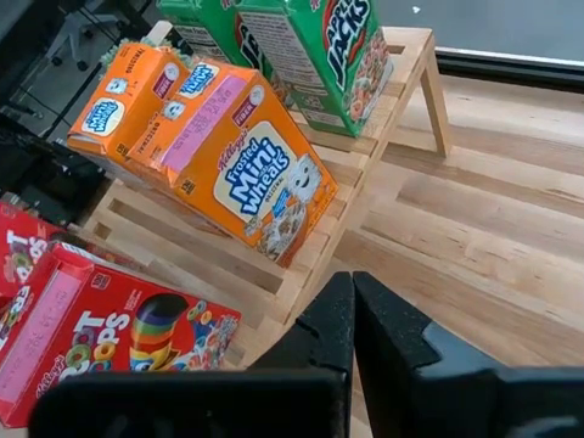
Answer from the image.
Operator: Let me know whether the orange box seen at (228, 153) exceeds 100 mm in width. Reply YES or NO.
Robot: NO
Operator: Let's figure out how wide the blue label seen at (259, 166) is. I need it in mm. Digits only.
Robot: 37
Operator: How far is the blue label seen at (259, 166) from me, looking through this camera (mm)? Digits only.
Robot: 218
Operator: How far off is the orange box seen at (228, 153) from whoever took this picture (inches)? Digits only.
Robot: 7.8
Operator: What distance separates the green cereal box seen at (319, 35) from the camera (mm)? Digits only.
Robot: 228
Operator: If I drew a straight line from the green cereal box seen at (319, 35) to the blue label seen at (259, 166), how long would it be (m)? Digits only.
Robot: 0.085
